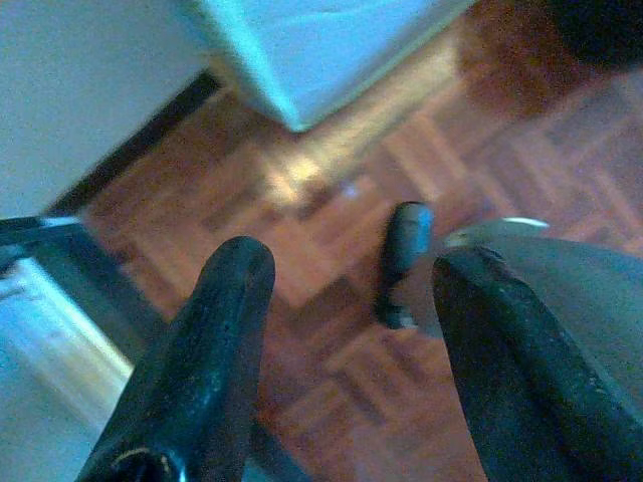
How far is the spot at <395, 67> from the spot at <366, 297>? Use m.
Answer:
roughly 0.359 meters
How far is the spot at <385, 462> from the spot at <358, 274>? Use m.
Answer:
roughly 0.337 meters
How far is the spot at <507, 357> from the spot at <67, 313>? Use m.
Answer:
roughly 0.598 meters
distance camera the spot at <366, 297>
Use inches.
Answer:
Close to 25.9 inches.
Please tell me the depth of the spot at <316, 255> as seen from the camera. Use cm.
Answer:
It's about 64.6 centimeters away.
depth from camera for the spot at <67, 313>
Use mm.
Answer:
Around 530 millimeters.
